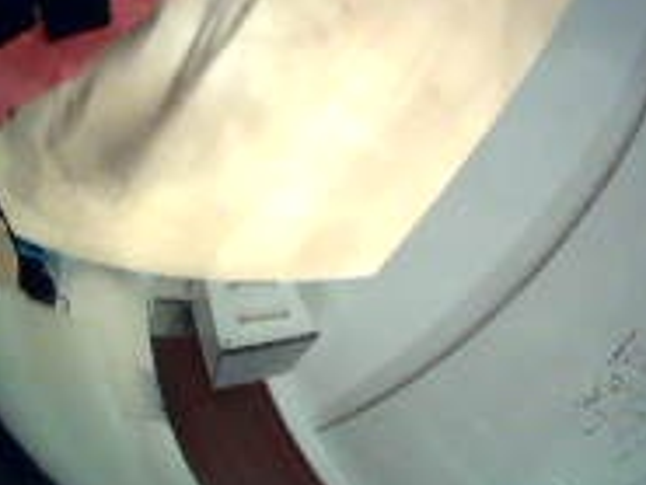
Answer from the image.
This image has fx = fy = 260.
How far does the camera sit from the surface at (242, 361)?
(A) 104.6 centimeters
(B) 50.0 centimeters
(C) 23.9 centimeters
A
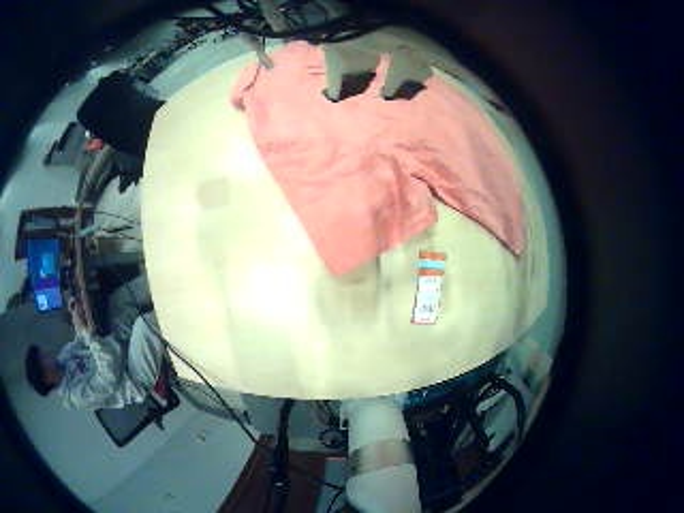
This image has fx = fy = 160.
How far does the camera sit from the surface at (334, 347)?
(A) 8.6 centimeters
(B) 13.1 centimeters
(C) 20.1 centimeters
C
